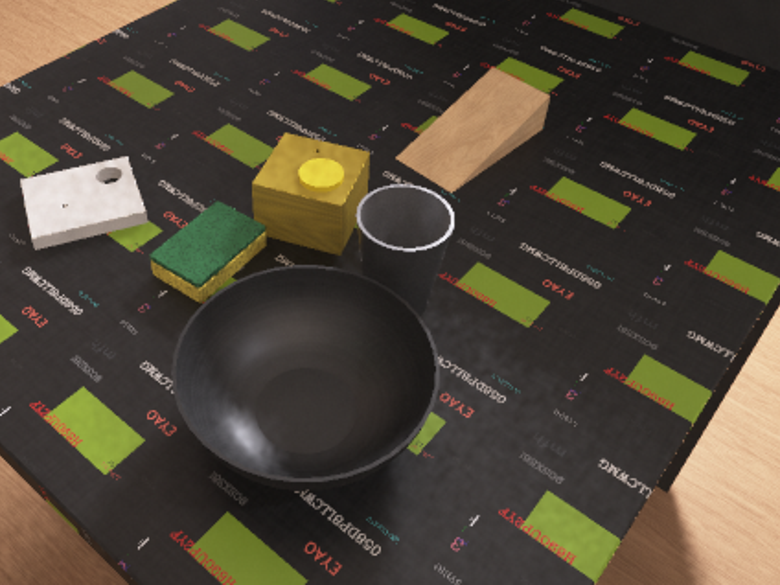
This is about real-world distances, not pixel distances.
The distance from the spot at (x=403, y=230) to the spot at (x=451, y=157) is 18.2 cm.
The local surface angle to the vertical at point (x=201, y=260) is 90 degrees.
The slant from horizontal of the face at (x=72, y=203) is 1 degree.
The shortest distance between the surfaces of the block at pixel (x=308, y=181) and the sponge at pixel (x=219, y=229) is 0.6 cm.
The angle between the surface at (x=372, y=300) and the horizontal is 71 degrees.
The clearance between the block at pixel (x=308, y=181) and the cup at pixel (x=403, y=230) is 3.8 cm.
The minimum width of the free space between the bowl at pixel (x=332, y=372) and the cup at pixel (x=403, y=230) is 0.9 cm.
